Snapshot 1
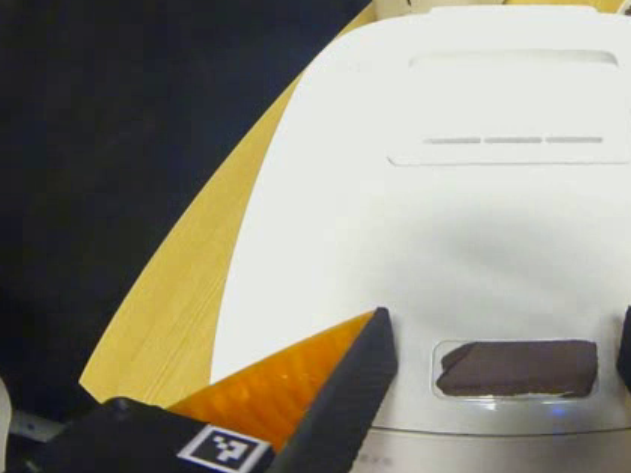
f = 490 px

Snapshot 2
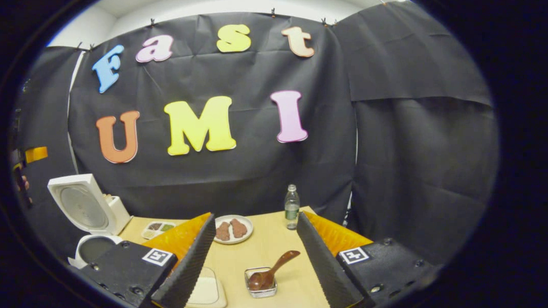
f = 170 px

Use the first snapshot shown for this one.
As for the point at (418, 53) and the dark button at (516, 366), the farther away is the point at (418, 53).
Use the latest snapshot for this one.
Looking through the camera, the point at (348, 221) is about 106.2cm away.
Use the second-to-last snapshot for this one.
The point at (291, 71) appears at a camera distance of 88.6cm.
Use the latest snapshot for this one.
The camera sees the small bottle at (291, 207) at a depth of 60.9cm.
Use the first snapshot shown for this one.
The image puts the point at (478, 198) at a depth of 18.3cm.
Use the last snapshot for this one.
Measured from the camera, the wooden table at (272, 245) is 53.3cm away.
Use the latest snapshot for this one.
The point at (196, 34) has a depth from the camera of 63.0cm.
